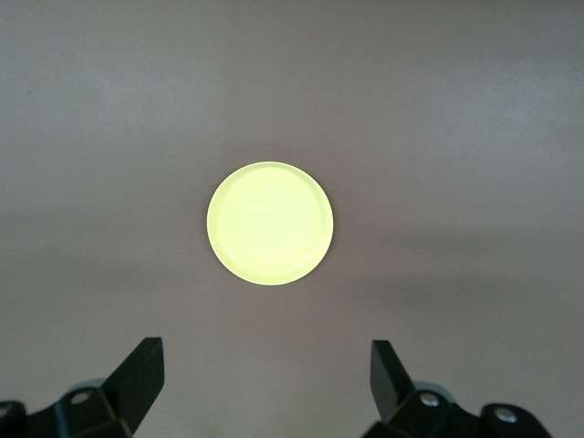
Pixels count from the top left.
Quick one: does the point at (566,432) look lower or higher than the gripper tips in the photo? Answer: lower
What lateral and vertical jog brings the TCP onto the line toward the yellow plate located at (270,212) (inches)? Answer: 0.8 in to the left, then 1.2 in up
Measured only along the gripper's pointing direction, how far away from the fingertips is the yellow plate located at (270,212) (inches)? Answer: approximately 14.4 in
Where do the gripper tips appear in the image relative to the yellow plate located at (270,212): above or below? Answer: below
